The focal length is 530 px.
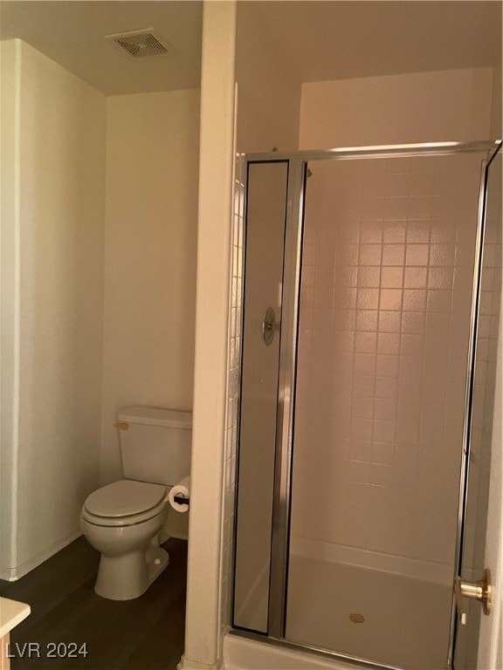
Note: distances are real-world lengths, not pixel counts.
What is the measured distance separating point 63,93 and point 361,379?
205 centimetres

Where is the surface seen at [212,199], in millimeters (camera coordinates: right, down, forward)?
(-135, -471, 1831)

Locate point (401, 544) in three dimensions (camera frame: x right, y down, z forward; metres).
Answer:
(0.76, 1.07, 2.68)

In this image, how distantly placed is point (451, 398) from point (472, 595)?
68.8 inches

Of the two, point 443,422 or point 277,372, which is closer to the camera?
point 277,372

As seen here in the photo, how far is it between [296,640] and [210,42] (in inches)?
86.2

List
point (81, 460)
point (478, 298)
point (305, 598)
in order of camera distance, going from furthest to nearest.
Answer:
point (81, 460)
point (305, 598)
point (478, 298)

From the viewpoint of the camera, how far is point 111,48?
2.32 metres

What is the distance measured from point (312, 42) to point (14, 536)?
8.31 ft

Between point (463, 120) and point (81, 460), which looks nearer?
point (463, 120)

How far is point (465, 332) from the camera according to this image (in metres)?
2.52

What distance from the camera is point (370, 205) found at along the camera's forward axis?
8.61 ft

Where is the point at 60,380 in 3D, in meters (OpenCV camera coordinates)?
(-0.98, 0.24, 2.71)

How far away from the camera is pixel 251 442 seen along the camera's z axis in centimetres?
204

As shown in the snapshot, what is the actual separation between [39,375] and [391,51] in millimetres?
2173

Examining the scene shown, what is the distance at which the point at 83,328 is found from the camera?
2852mm

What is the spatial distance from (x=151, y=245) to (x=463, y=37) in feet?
5.75

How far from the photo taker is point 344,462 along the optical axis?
276 centimetres

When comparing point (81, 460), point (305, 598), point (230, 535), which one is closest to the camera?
point (230, 535)

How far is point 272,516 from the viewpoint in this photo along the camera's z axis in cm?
209

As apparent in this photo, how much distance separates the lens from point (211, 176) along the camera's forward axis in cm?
183

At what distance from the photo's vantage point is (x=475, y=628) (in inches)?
45.6

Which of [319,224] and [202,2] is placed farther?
[319,224]
